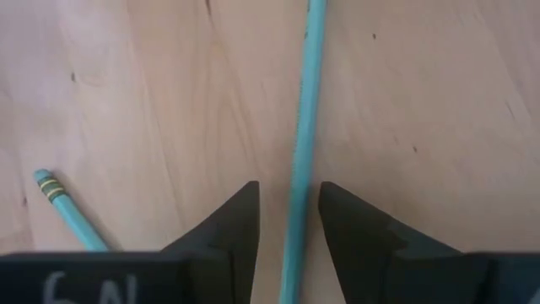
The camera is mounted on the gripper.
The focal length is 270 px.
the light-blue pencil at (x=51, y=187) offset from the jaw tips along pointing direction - 1.0 cm
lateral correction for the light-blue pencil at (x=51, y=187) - left
